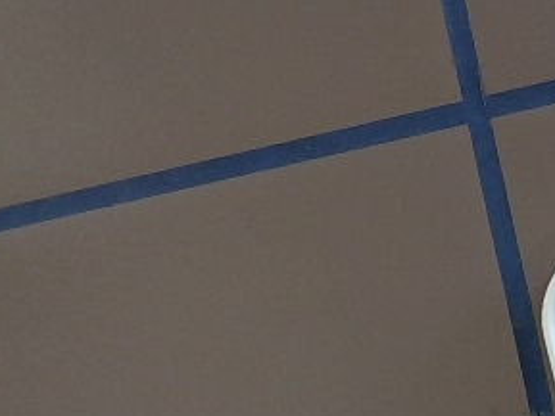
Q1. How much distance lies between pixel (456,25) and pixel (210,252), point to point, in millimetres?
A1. Straight line: 142 millimetres.

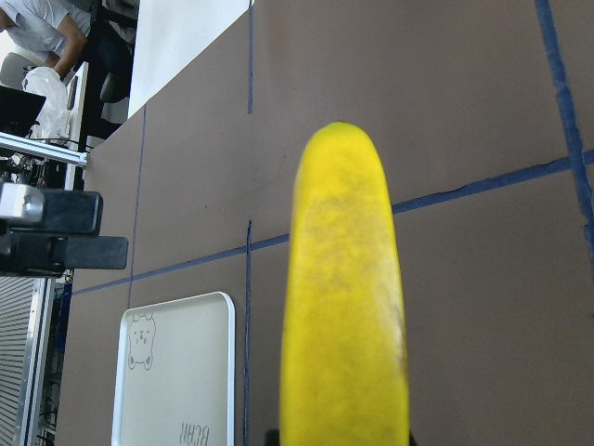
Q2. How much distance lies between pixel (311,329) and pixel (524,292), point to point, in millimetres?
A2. Straight line: 275 millimetres.

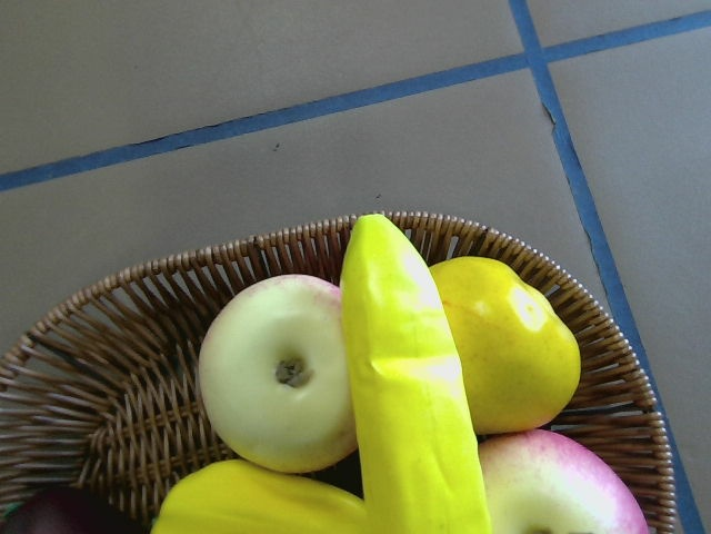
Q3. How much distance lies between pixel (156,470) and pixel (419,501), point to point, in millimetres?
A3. Straight line: 157 millimetres.

